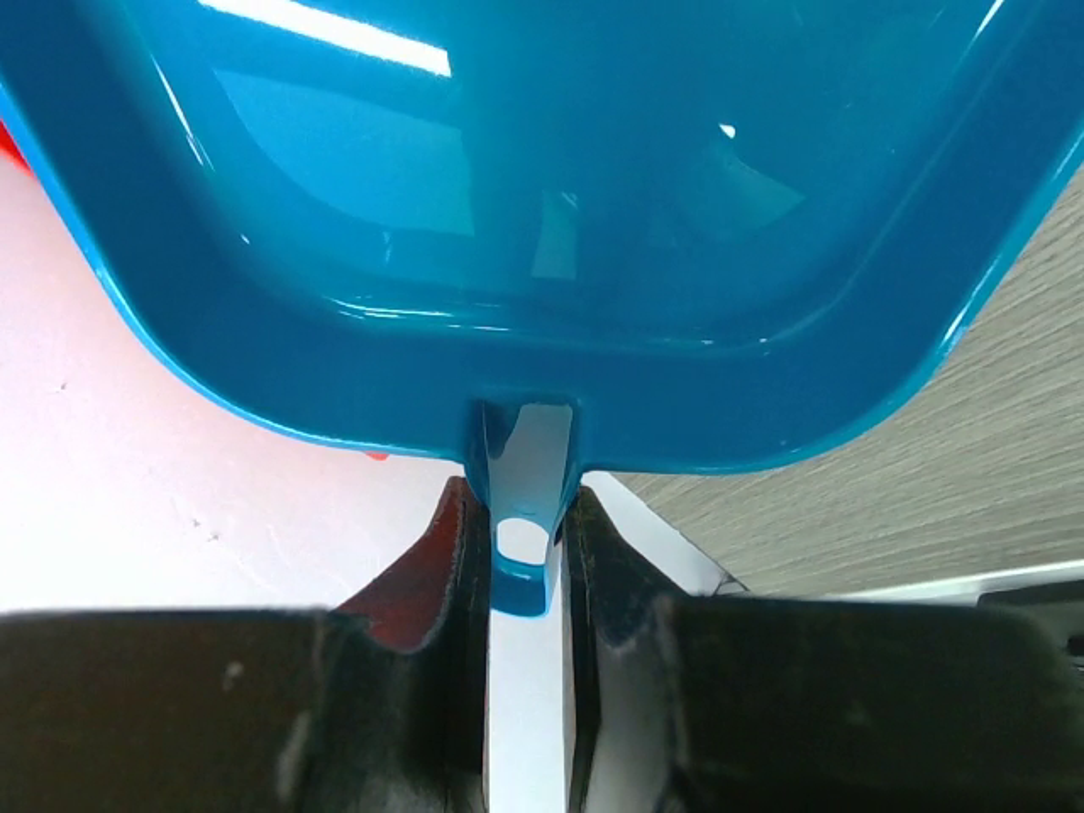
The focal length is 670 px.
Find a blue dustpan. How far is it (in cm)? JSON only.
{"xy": [690, 229], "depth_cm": 10.4}
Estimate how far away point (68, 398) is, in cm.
39.8
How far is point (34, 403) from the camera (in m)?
0.39
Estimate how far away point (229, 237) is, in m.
0.10
